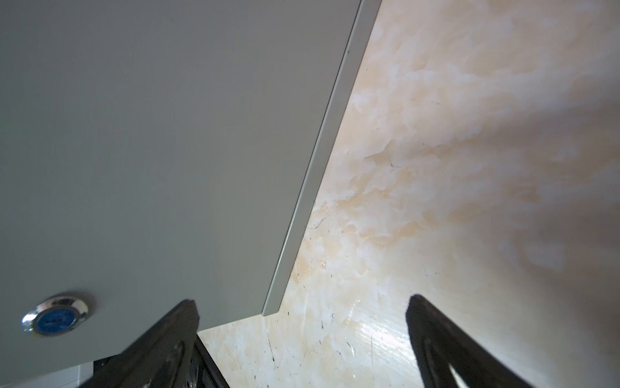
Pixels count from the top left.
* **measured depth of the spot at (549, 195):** 0.10 metres.
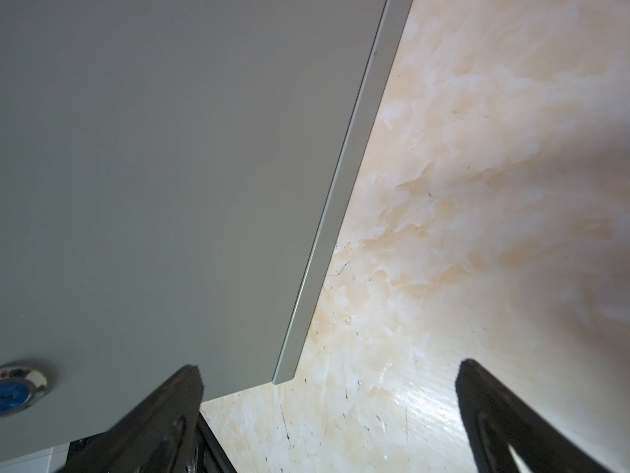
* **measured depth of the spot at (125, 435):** 0.07 metres.
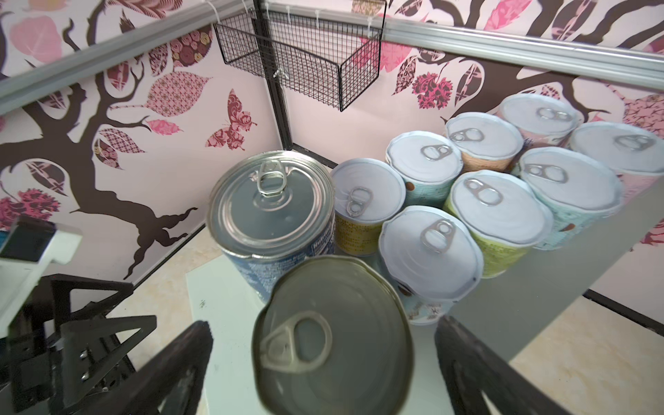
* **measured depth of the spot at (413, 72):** 0.51 metres.
